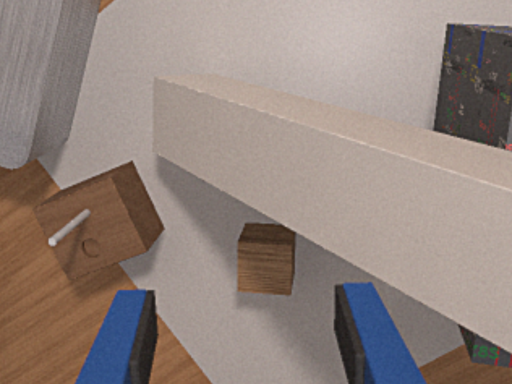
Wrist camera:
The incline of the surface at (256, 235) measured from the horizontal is 89 degrees.
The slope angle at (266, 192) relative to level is 47 degrees.
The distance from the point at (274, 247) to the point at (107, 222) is 4.3 inches.
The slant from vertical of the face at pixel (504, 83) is 0 degrees.
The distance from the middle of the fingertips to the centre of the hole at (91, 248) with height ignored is 6.7 inches.
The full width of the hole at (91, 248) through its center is 0.5 inches.
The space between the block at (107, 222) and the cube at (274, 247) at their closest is 2.3 inches.
